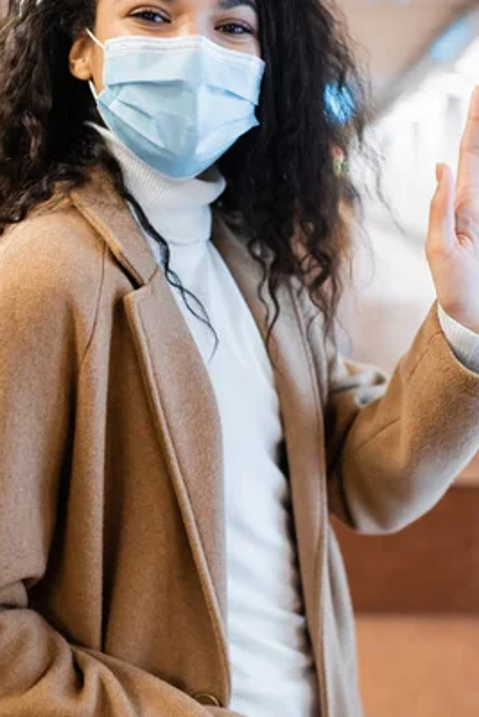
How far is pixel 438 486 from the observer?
1216 millimetres

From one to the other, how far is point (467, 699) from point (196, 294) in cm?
217

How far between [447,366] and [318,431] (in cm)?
20

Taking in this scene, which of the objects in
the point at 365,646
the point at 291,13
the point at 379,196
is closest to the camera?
the point at 291,13

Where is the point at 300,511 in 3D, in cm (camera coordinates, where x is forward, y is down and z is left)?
(115, 19, -8)

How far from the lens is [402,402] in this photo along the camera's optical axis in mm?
1153

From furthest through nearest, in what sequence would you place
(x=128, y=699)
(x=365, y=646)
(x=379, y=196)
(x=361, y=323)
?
1. (x=361, y=323)
2. (x=365, y=646)
3. (x=379, y=196)
4. (x=128, y=699)

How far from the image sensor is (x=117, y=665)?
0.99 m

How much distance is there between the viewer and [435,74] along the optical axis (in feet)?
50.4

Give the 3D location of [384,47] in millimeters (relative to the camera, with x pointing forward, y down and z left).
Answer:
(13894, -4797, -2242)

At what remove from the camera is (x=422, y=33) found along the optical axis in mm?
12511

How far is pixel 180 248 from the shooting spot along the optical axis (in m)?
1.12

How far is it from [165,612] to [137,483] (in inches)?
5.9

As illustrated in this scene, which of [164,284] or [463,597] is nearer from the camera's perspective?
[164,284]

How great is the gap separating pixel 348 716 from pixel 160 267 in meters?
0.62

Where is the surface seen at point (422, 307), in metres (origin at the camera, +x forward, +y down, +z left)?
(7.09, -0.40, -1.41)

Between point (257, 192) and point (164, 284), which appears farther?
point (257, 192)

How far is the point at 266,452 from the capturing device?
1144 mm

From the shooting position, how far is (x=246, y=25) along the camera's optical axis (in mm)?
1099

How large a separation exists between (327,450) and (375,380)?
163 millimetres

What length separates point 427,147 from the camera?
1738 centimetres

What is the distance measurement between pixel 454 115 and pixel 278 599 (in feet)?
53.2

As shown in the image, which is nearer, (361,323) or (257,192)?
(257,192)
